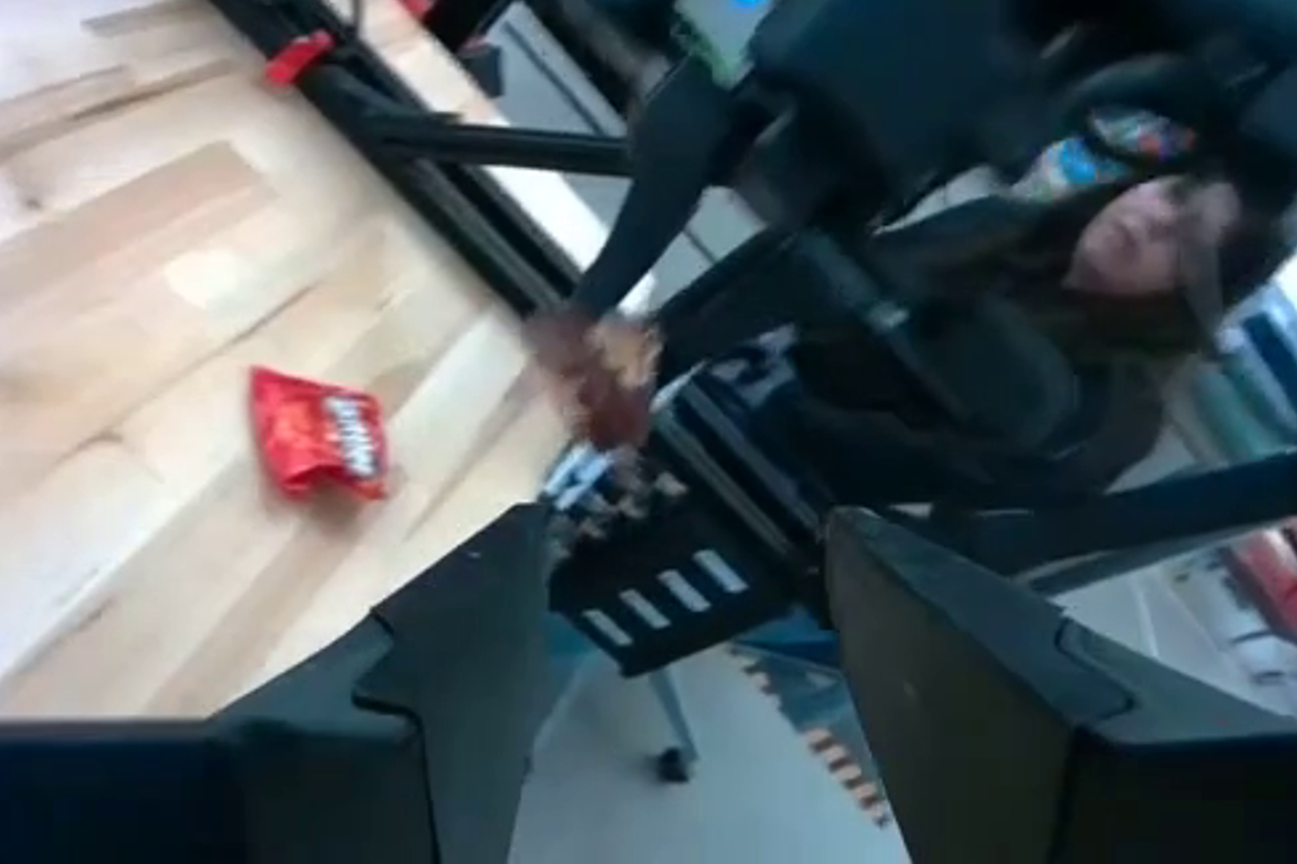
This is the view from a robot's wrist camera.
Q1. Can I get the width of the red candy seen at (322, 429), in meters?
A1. The red candy seen at (322, 429) is roughly 0.063 m across.

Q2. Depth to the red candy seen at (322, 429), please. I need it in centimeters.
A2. Relative to the camera, the red candy seen at (322, 429) sits at a depth of 42.9 cm.

